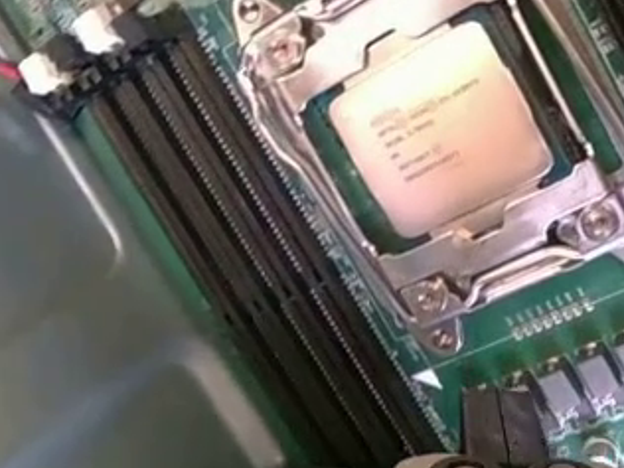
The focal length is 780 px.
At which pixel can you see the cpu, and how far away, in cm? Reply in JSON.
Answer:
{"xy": [435, 133], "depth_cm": 17.5}

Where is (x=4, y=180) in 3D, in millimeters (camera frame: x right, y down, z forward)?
(-73, -13, 201)

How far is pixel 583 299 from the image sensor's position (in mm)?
182

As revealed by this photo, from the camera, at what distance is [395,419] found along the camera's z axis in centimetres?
21.3

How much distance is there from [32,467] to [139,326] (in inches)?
1.89

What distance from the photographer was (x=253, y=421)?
0.767 feet

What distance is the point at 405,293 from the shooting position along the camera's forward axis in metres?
0.194

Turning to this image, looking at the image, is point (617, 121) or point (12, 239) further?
point (12, 239)

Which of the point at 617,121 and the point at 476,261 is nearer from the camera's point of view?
the point at 617,121

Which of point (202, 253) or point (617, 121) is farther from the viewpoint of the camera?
point (202, 253)

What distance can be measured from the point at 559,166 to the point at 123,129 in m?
0.114

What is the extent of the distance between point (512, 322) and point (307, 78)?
0.078 m

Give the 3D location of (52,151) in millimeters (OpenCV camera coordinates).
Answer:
(-67, -22, 217)

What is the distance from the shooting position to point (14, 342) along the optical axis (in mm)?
185

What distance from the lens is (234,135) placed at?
200 millimetres

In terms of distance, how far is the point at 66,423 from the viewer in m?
0.187

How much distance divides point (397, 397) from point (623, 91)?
100 millimetres

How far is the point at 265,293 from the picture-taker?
21.4cm
